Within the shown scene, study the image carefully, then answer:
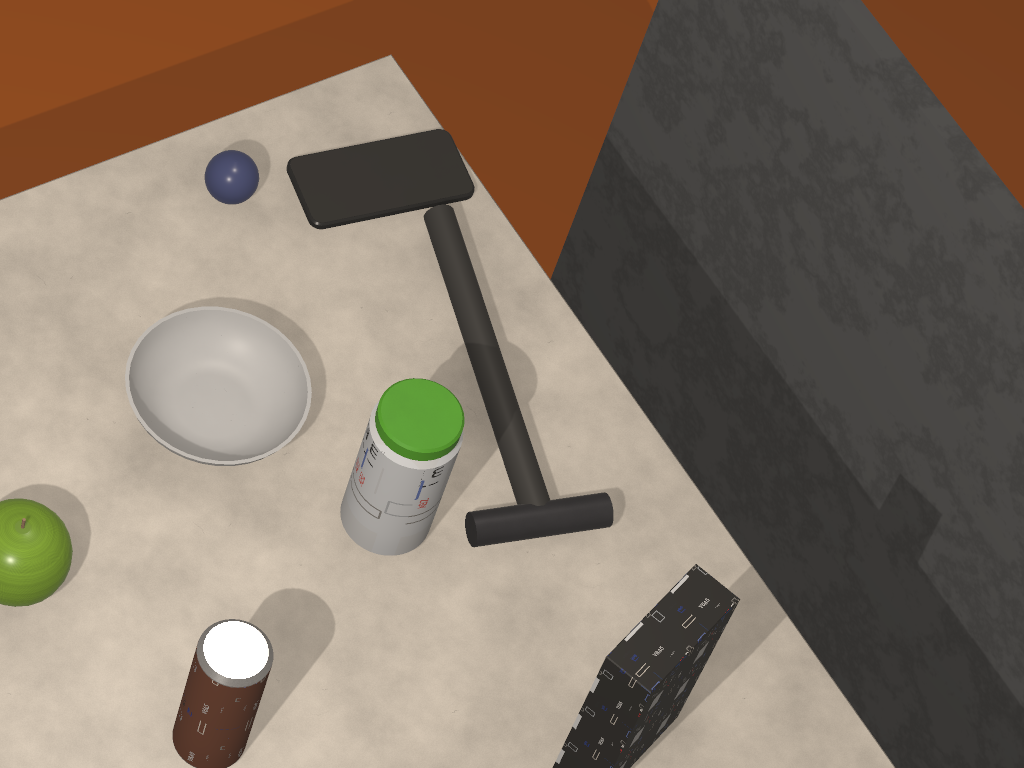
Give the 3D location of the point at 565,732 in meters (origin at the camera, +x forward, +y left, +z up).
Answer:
(2.621, -0.039, -0.255)

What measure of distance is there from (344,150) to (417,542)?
14.46 inches

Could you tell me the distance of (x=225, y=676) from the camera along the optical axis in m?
2.43

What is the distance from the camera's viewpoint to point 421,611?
2651mm

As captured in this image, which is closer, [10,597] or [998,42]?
[10,597]

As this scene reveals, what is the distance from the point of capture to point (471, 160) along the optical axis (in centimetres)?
366.8

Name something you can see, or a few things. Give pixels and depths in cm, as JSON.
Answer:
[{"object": "bowl", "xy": [218, 386], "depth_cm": 271.6}, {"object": "phone", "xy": [380, 178], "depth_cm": 285.2}]

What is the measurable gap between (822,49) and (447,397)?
567 mm

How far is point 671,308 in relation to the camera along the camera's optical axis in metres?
3.33

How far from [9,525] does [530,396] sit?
0.45m

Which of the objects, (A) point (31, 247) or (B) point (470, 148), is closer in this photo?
(A) point (31, 247)

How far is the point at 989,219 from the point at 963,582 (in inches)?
14.79

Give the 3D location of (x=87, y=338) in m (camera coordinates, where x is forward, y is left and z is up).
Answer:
(2.720, 0.323, 0.035)

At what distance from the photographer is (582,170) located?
3.69 metres

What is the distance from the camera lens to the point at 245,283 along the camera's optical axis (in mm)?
2779

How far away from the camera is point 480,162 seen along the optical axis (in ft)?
12.04

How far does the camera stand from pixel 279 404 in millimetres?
2711

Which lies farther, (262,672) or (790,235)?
(790,235)
